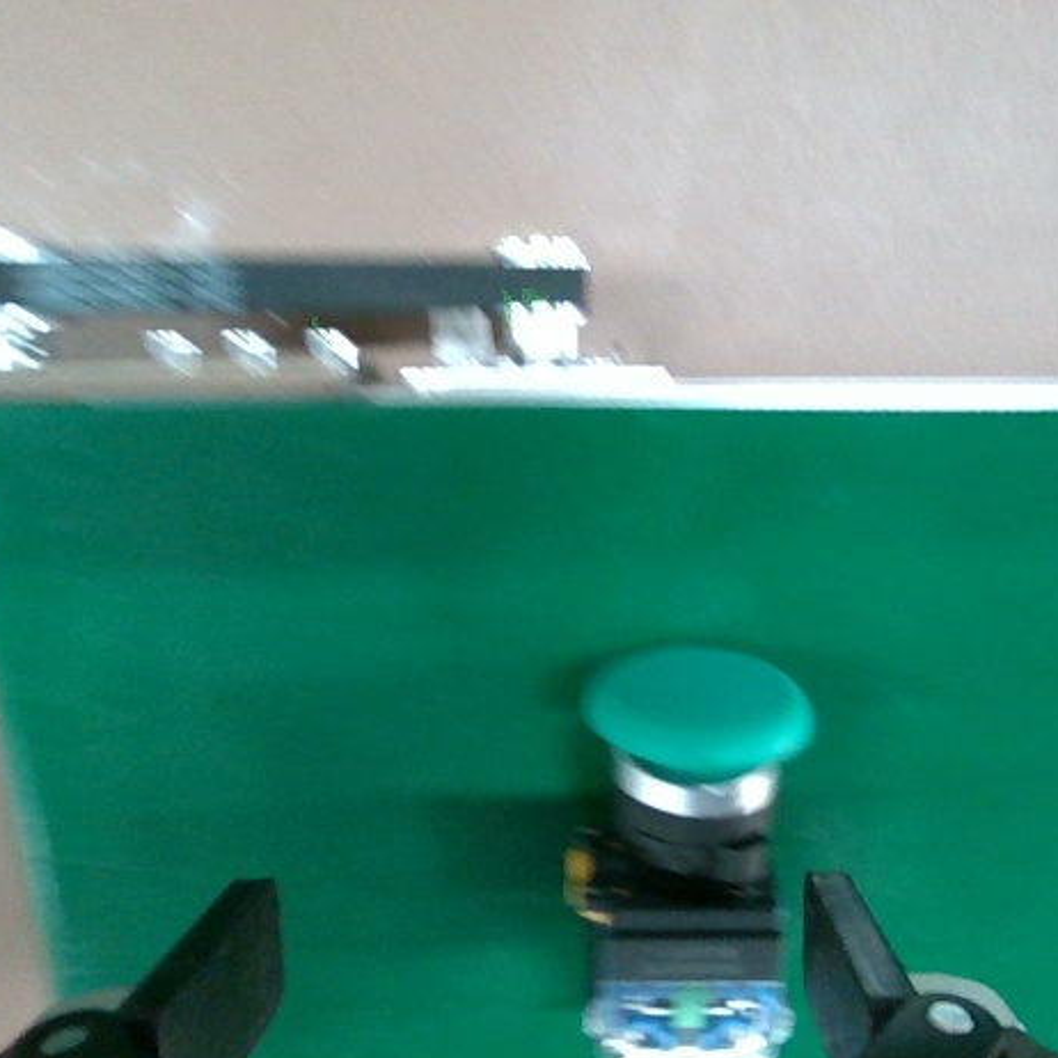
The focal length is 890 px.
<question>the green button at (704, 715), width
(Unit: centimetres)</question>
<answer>2.5</answer>
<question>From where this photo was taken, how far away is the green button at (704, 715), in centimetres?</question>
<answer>16.2</answer>
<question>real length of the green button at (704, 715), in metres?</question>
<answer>0.042</answer>
